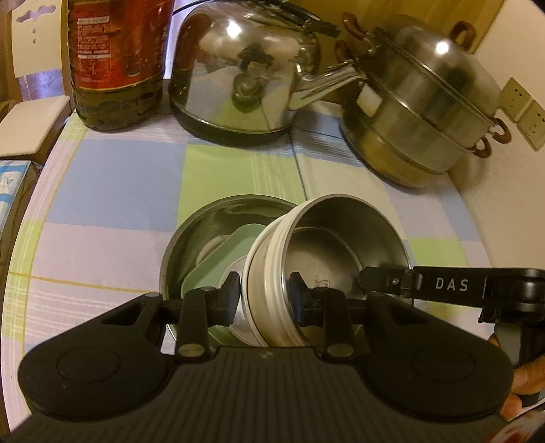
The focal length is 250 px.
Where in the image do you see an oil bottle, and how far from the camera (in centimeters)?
(115, 65), 24.2 centimeters

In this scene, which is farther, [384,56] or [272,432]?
[384,56]

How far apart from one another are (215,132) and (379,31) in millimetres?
324

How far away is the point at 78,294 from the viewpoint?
0.20m

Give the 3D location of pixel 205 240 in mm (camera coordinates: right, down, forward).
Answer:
(-64, 24, 261)

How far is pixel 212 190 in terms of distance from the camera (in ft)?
1.07

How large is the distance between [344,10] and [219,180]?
40.7 centimetres

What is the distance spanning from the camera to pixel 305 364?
0.182 ft

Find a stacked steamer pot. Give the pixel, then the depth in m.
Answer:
(422,116), 0.320 m

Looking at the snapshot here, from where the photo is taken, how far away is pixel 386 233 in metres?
0.18

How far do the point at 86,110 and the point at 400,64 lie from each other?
47.8cm

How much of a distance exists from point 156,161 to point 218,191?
10.1cm

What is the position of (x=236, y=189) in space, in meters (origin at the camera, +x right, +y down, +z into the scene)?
(-0.041, -0.036, 0.340)

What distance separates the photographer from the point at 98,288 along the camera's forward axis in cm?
21.6

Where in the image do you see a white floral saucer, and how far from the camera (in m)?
[207, 250], 0.262 m

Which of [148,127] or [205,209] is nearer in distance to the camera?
[205,209]

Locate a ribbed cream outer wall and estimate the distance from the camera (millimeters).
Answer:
(275,287), 121 millimeters

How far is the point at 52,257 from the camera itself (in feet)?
0.69

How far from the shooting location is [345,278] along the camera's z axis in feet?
0.64

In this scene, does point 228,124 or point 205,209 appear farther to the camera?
point 228,124

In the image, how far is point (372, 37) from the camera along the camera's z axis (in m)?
0.32

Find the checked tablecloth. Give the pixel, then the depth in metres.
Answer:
(115, 184), 0.286 metres

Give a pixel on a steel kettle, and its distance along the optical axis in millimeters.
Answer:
(245, 72), 298 millimeters
